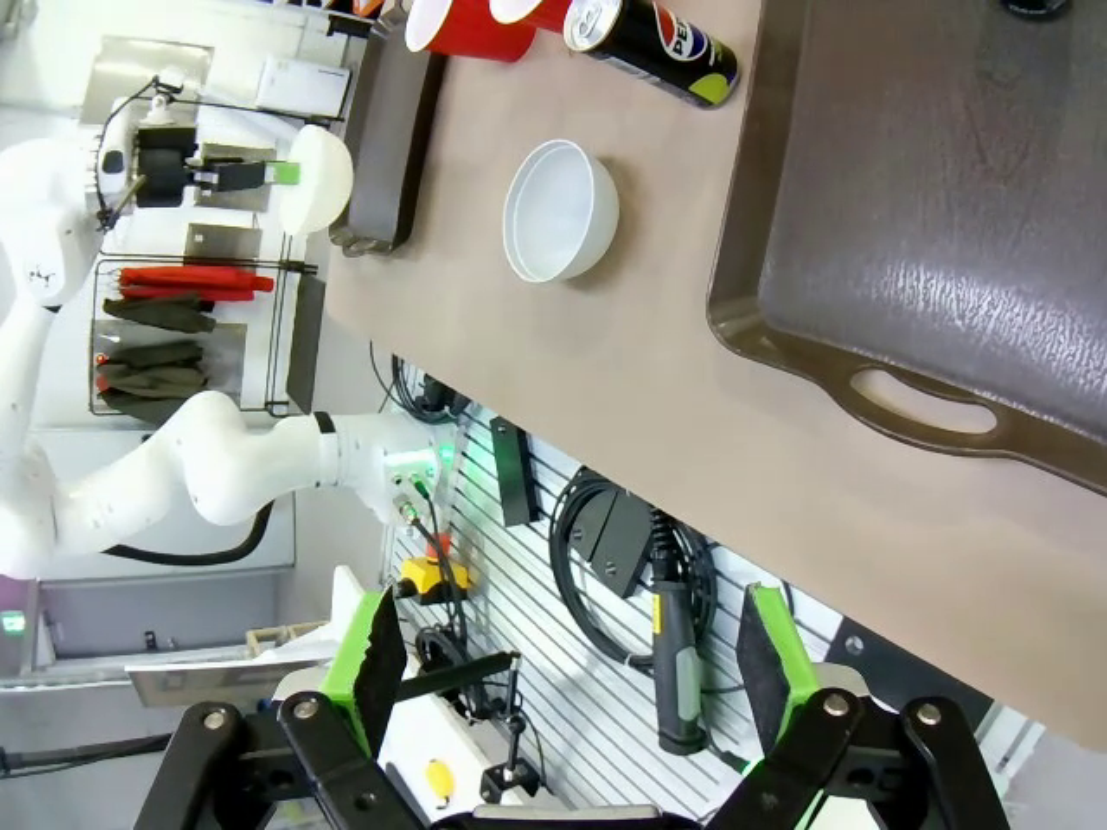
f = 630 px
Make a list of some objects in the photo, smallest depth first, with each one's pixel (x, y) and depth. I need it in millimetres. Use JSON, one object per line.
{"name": "brown plastic tray", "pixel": [919, 191], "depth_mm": 279}
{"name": "black pepsi can", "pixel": [642, 38], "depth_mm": 320}
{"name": "red plastic cup", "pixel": [467, 28], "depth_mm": 497}
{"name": "coiled black cable", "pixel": [694, 561], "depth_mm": 587}
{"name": "coiled black cable", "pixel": [436, 647], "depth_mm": 926}
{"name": "coiled black cable", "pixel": [402, 391], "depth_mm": 1005}

